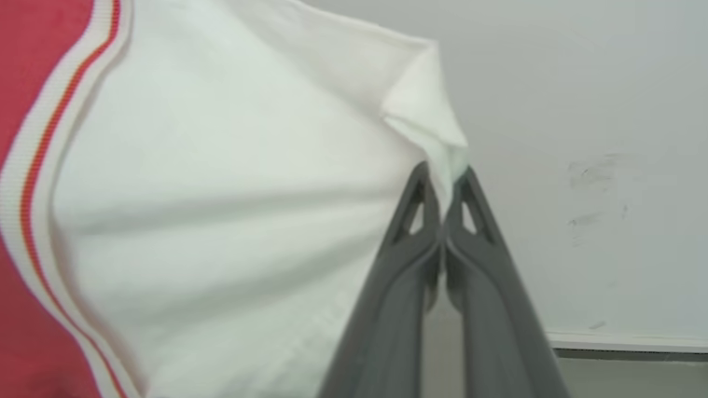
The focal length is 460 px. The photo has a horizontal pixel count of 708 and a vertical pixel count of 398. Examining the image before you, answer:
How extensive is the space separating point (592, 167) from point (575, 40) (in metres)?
0.184

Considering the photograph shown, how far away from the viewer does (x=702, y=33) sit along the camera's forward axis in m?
0.424

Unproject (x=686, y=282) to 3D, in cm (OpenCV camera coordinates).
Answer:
(55.3, 14.6, 69.5)

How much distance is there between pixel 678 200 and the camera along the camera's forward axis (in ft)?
1.900

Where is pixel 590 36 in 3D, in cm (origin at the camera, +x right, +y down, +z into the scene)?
(25.0, -17.3, 43.8)

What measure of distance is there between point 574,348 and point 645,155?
1.435ft

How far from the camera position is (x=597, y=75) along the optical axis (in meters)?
0.466

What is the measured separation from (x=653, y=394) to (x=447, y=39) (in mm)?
773

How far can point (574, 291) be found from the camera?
2.345 ft

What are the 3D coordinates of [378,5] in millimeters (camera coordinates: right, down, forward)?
(23, -192, 437)

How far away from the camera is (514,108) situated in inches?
19.71

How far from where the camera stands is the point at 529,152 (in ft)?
1.771

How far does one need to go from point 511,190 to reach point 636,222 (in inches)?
8.17

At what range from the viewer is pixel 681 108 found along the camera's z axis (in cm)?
48.5

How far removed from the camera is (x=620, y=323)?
30.41 inches

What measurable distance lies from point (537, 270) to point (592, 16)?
1.307 feet

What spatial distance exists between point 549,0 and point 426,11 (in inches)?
4.99

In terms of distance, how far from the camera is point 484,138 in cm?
52.9
